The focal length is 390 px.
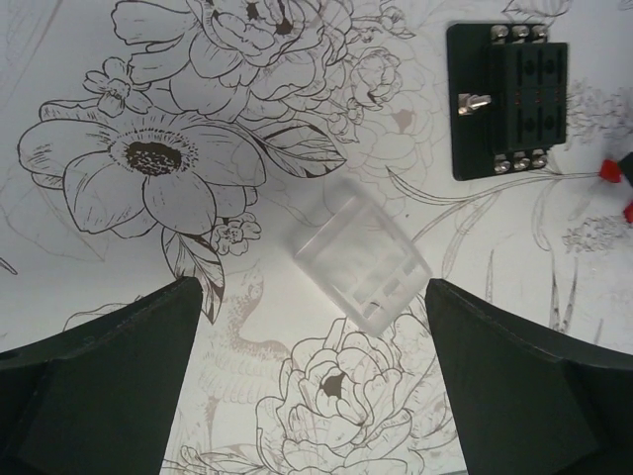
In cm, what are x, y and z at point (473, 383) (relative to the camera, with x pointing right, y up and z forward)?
(4.3, -4.0, 10.6)

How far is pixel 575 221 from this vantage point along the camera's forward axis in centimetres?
26.9

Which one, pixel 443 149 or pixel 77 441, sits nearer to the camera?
pixel 77 441

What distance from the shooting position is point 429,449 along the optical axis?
0.256m

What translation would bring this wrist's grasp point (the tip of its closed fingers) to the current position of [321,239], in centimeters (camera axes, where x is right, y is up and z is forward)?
(0.9, 1.7, 5.4)

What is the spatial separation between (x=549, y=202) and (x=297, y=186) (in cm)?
17.7

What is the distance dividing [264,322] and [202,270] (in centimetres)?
4.2

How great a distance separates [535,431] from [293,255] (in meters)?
0.140

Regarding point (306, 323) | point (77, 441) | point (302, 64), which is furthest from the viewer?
point (306, 323)

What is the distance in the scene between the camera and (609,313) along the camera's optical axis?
0.299 m

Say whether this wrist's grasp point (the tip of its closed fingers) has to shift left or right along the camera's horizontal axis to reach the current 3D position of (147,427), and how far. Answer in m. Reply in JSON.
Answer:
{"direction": "left", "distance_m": 0.039}

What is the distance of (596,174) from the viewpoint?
10.61 inches

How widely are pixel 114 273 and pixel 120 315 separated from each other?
0.082 m

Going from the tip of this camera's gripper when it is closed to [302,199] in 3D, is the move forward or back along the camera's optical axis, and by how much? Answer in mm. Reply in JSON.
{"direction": "forward", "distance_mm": 49}

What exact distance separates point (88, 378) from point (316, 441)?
17.9 cm

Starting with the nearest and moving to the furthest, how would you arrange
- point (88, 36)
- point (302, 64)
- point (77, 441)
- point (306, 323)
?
point (77, 441) → point (88, 36) → point (302, 64) → point (306, 323)

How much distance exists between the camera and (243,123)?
7.19 inches

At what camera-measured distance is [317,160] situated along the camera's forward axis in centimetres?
19.8

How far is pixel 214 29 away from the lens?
17.2 cm

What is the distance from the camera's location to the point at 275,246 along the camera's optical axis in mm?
197

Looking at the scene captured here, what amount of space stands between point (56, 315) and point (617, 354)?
0.197 metres

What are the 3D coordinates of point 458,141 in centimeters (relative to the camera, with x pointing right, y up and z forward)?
(8.1, 5.6, 22.1)

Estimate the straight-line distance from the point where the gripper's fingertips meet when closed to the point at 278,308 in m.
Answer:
0.058

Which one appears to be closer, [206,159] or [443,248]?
[206,159]

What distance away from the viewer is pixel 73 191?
6.42 inches

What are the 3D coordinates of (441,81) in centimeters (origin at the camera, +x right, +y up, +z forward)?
(7.0, 8.8, 21.5)
